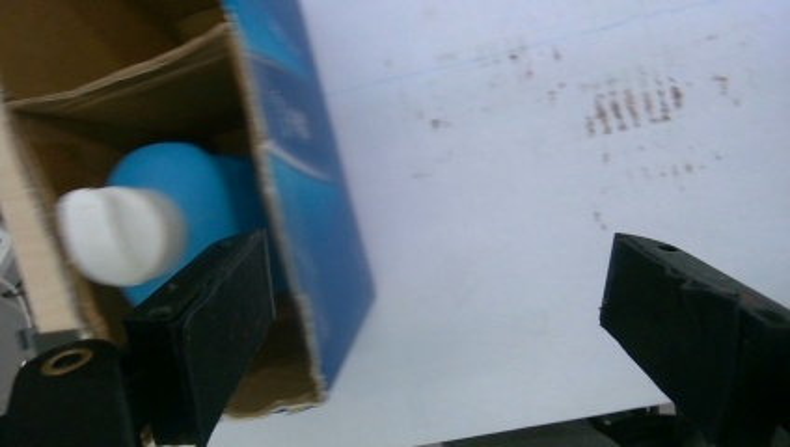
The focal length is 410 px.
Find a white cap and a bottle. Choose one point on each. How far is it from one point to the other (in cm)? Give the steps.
White cap: at (122, 226), depth ≈ 13.1 cm
Bottle: at (176, 200), depth ≈ 15.0 cm
Gap across the image ≈ 1.2 cm
Depth gap = 15.0 - 13.1 = 1.9 cm
Distance = √(gap across the image² + depth gap²) = √(1.2² + 1.9²) = 2.2 cm
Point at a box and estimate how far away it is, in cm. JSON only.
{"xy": [129, 73], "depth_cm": 15.6}
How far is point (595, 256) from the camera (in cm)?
31.6
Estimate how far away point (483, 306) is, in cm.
32.5
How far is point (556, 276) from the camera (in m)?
0.320
